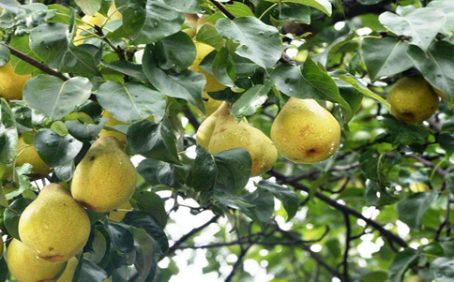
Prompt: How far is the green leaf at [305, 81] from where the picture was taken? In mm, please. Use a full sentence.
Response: Looking through the camera, the green leaf at [305, 81] is about 1115 mm away.

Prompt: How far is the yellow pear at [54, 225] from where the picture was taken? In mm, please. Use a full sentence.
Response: Looking through the camera, the yellow pear at [54, 225] is about 1102 mm away.

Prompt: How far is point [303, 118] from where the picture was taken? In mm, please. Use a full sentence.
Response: Looking through the camera, point [303, 118] is about 1168 mm away.

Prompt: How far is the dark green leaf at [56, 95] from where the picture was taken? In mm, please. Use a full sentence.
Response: Looking through the camera, the dark green leaf at [56, 95] is about 1019 mm away.

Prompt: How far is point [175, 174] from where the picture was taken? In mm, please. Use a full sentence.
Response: Looking through the camera, point [175, 174] is about 1369 mm away.

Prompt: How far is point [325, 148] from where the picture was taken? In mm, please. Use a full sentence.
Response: Looking through the camera, point [325, 148] is about 1171 mm away.

